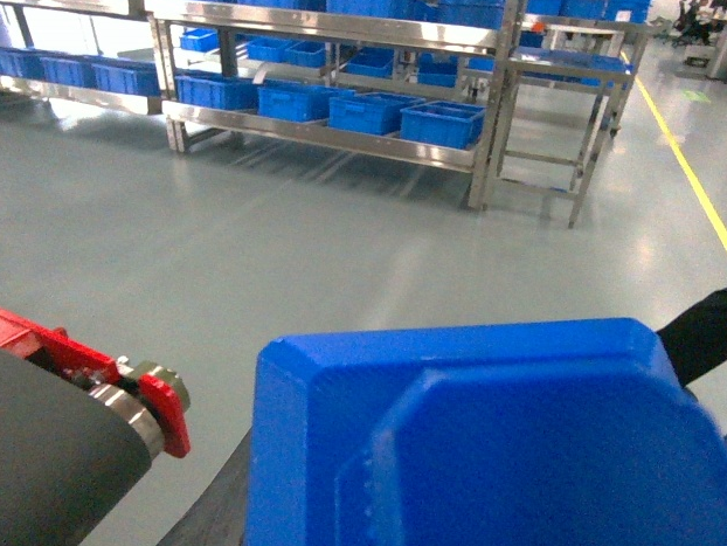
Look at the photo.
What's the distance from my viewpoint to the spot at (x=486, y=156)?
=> 247 cm.
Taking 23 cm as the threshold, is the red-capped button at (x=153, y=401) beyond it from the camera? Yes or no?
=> Yes.
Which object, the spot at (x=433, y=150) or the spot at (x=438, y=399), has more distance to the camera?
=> The spot at (x=433, y=150).
